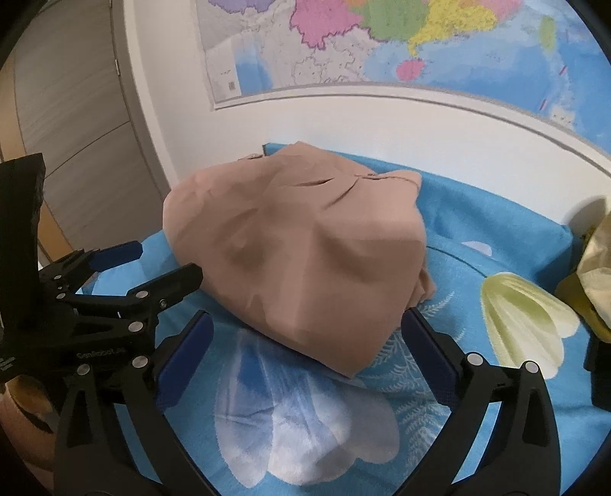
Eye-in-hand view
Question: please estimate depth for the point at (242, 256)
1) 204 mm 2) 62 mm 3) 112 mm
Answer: 1)

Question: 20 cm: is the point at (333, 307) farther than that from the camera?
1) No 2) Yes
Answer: 1)

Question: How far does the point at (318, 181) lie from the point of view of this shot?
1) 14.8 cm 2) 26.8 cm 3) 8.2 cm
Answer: 2)

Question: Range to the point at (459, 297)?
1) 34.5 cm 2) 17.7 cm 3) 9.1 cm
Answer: 2)

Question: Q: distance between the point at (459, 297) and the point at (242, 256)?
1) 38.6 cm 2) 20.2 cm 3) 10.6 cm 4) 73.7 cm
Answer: 2)

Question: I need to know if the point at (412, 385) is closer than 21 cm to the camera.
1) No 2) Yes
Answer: 2)

